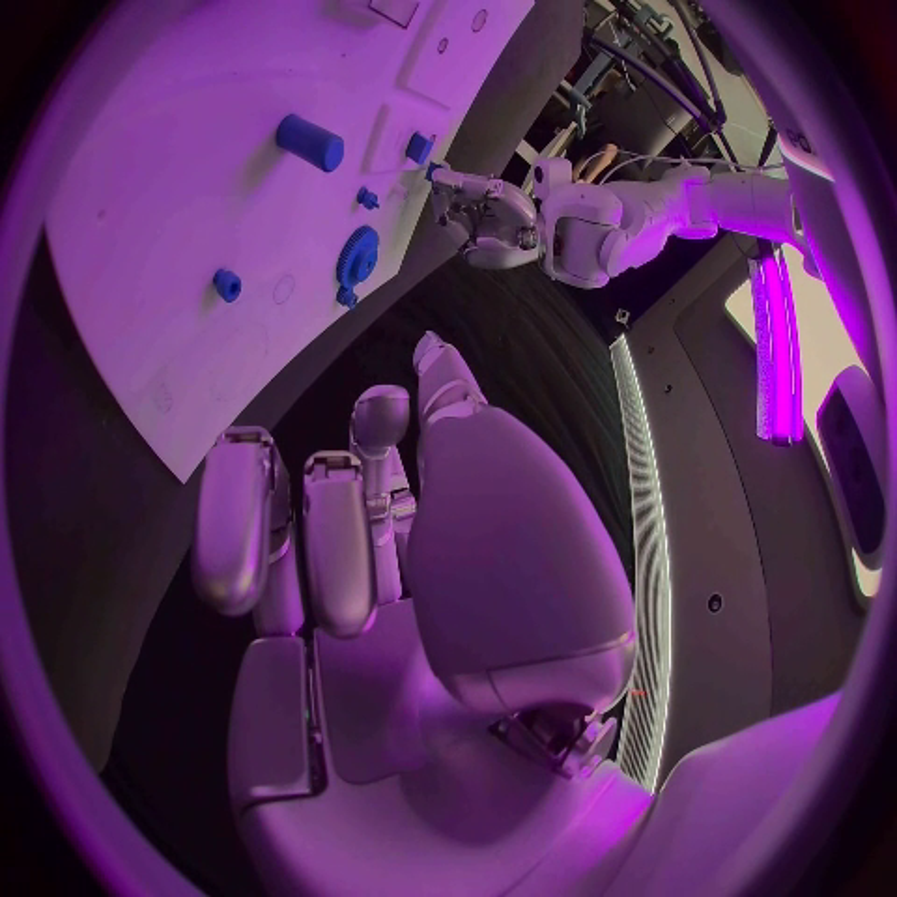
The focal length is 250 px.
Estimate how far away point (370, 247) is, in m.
0.231
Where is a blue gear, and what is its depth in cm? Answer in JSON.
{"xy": [355, 262], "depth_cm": 22.9}
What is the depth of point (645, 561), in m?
1.123
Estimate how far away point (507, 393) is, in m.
1.029
